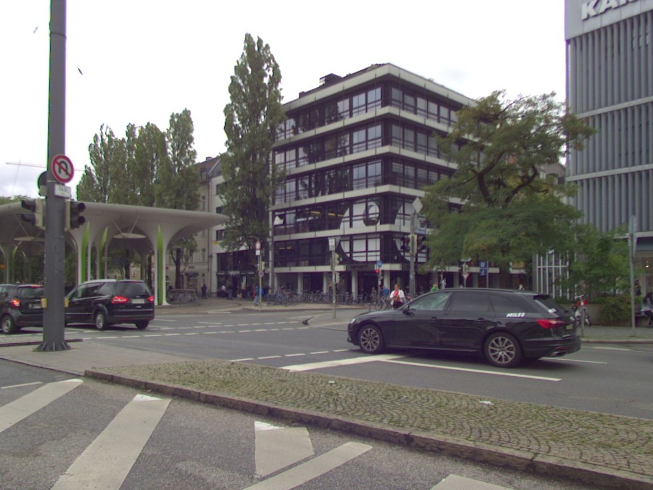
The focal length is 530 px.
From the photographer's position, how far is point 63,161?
430 inches

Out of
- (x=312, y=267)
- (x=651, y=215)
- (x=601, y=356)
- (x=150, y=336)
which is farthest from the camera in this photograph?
(x=312, y=267)

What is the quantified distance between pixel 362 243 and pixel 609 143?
76.6 ft

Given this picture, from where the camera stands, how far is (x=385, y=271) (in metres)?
49.3

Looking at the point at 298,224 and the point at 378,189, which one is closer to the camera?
the point at 378,189

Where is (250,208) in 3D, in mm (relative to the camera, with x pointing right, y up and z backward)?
(-8218, 3825, -56160)

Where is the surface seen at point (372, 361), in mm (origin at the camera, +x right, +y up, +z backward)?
(880, -2205, -10261)

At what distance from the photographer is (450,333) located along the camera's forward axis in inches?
406

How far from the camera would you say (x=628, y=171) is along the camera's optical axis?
3425 cm

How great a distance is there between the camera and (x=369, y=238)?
171ft

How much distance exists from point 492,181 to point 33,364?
20.6 meters

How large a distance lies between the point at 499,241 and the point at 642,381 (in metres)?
11.0

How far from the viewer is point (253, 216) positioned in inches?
2197

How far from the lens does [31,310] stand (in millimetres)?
15692

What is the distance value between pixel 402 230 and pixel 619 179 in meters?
19.3

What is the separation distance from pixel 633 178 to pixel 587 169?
113 inches

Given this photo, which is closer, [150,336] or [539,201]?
[150,336]

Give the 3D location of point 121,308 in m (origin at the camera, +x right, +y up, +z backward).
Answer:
(-6.66, -2.00, -16.62)

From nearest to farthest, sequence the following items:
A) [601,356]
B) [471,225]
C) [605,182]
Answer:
1. [601,356]
2. [471,225]
3. [605,182]

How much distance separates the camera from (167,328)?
63.2ft

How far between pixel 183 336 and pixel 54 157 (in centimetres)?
695

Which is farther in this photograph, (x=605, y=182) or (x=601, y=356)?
(x=605, y=182)

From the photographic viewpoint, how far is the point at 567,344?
9.13 m
